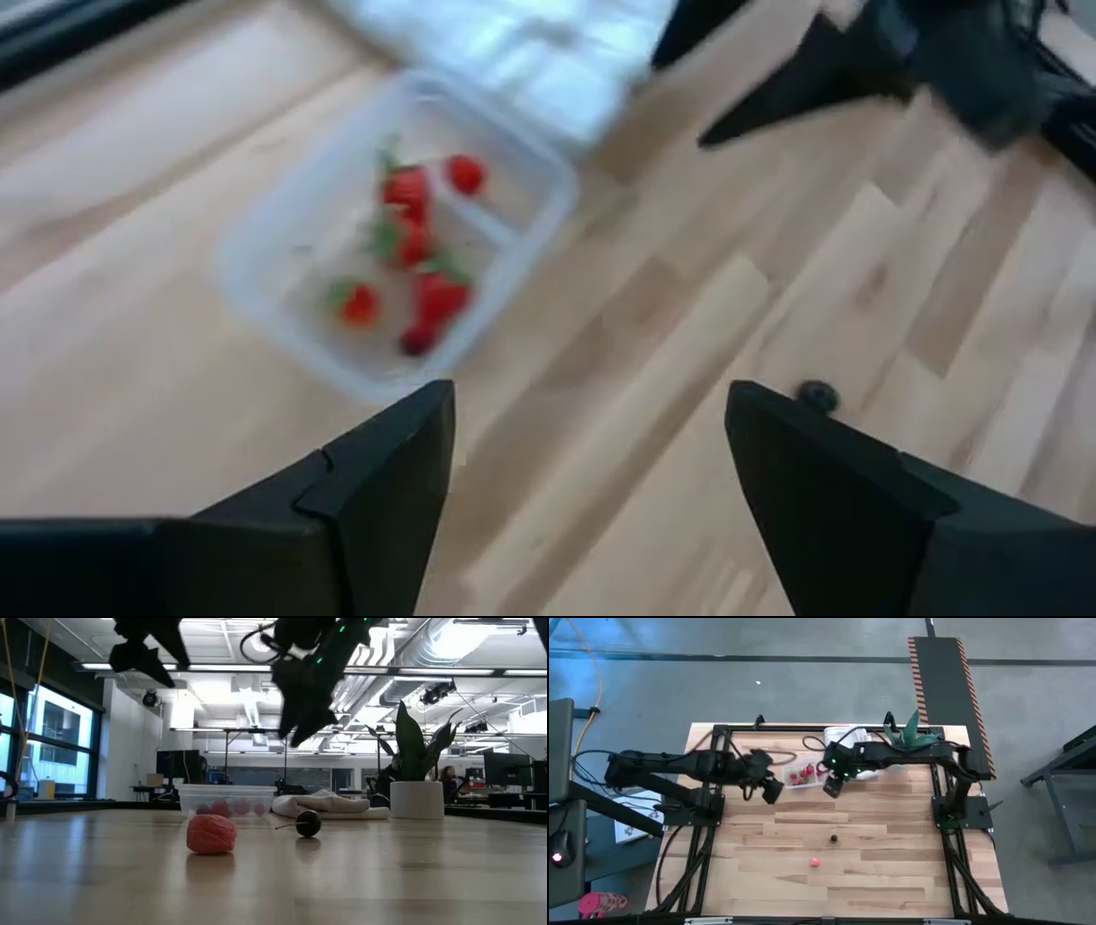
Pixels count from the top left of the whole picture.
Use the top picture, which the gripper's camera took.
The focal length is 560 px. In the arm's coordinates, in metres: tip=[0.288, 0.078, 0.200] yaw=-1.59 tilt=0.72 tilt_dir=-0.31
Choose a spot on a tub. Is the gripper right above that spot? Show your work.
Tub: at (305, 245)
Going straight down, the gripper lands at: (475, 471)
Offset right in the picture ≈ -0.104 m
Offset up in the picture ≈ 0.124 m
Picture right, in the arm's axes = (cos(yaw), sin(yaw)) = (cos(-1.59), sin(-1.59)) = (-0.019, -1.000)
Picture up, in the arm's axes = (-sin(yaw), cos(yaw)) = (1.000, -0.019)
Move = offset right * picture right + offset up * picture up = -0.104 * (-0.019, -1.000) + 0.124 * (1.000, -0.019) = (0.126, 0.102) m
Target = tip + move = (0.288, 0.078) + (0.126, 0.102) = (0.414, 0.180) m
Distance to move = sqrt(0.126^2 + 0.102^2) = 0.162 m
Lined up (within 0.02 m)? 0.162 >= 0.02, so no
